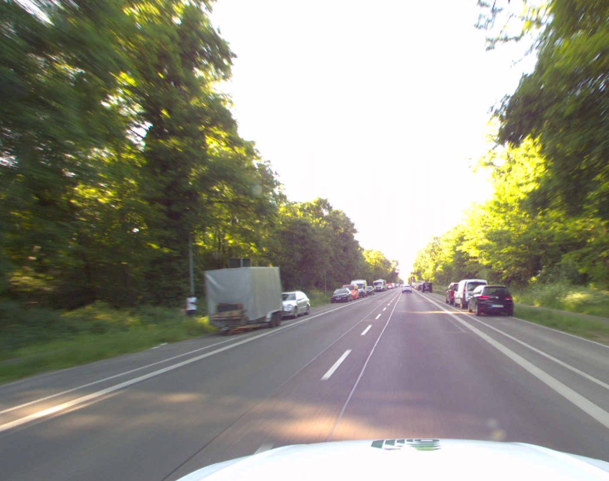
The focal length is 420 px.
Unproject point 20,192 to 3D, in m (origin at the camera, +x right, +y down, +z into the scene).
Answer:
(-7.64, -1.22, 14.03)

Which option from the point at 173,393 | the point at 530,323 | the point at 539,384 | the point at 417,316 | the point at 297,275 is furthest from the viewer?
the point at 297,275

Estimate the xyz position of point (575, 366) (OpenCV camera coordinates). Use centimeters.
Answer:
(472, 216, 630)

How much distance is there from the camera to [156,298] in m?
26.4

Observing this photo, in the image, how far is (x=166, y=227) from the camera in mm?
26321

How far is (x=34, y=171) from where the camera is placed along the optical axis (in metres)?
14.0

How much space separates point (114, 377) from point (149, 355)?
3.04 meters

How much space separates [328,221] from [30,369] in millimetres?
68933

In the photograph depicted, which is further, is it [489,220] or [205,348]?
[489,220]

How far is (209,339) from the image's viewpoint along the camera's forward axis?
14897 millimetres

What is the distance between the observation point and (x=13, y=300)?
19736mm

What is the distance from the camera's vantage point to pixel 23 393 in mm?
8222

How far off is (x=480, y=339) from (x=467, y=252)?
182ft

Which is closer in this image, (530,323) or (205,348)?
(205,348)

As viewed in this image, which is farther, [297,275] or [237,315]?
[297,275]

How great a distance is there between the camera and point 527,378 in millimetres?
5728

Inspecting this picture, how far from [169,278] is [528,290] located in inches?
1032

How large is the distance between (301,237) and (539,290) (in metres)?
32.9

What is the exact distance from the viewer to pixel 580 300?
1878cm

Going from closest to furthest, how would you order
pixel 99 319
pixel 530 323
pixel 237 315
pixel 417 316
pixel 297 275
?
pixel 530 323
pixel 237 315
pixel 417 316
pixel 99 319
pixel 297 275

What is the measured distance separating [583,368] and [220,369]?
6.71 m

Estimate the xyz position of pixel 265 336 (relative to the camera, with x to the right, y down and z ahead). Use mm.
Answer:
(-1113, 3076, 13769)

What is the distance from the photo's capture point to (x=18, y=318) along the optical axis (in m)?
18.0
